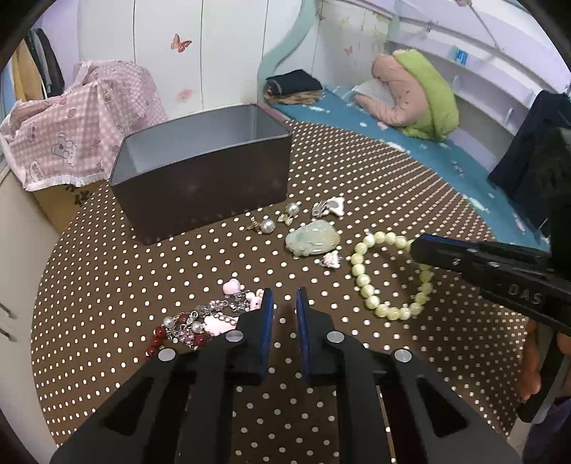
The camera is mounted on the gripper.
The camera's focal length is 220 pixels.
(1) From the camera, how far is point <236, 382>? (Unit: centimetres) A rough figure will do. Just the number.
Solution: 6
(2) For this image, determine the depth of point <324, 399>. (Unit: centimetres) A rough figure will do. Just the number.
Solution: 11
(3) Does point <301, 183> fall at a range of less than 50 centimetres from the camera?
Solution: Yes.
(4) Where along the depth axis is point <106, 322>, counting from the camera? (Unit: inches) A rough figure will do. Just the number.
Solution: 5
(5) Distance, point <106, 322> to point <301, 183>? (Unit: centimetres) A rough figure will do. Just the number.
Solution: 22
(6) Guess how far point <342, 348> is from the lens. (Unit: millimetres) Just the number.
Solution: 69
